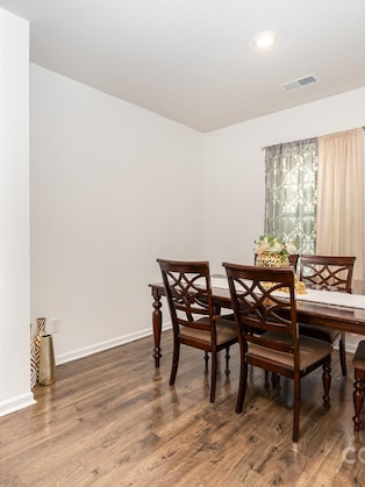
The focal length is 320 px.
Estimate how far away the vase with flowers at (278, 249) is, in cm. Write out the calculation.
Endpoints: (253, 250), (297, 250)
Actual size ~ 32.6 cm
Size in pixels = 297 - 253 = 44 px
Depth = focal length * actual size / size in pixels = 320 * 32.6 / 44 = 237.1 cm
